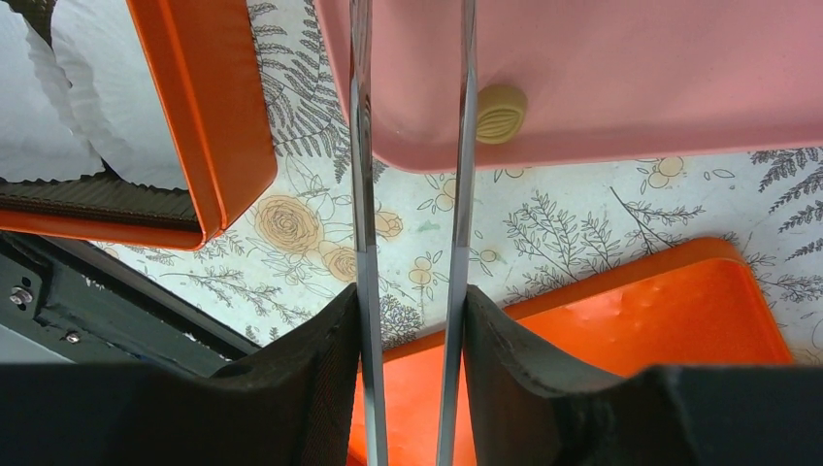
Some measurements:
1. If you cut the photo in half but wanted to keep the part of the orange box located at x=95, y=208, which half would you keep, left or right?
Left.
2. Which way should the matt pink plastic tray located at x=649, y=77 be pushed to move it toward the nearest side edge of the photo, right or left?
Right.
